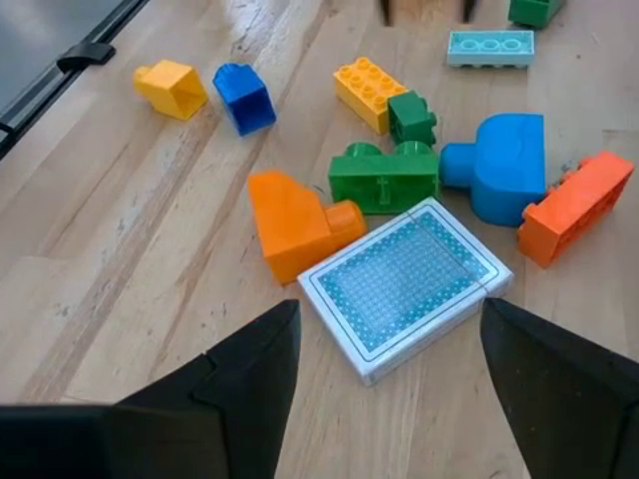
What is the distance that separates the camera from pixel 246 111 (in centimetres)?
32.8

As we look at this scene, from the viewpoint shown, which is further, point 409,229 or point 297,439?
point 409,229

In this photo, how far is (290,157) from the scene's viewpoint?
12.37 inches

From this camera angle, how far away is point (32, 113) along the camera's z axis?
16.23 inches

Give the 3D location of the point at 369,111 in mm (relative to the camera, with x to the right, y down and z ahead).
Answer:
(36, -91, 305)

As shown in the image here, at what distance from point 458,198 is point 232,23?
0.323 meters

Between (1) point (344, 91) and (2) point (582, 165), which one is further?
(1) point (344, 91)

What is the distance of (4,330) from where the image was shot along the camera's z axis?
0.892 feet

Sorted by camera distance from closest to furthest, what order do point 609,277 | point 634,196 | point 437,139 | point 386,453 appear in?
point 386,453 → point 609,277 → point 634,196 → point 437,139

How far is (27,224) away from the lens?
326 mm

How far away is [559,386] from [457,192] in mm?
208

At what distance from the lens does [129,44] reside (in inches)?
18.18

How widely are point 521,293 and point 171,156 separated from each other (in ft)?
0.879

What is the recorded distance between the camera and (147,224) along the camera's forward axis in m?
0.302

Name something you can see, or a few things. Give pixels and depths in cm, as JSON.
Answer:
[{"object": "card deck", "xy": [406, 285], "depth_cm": 21.7}]

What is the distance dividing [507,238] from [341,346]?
115 millimetres

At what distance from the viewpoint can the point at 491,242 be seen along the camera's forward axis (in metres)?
0.240

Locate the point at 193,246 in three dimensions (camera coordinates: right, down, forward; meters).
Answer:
(-0.080, 0.005, 0.282)
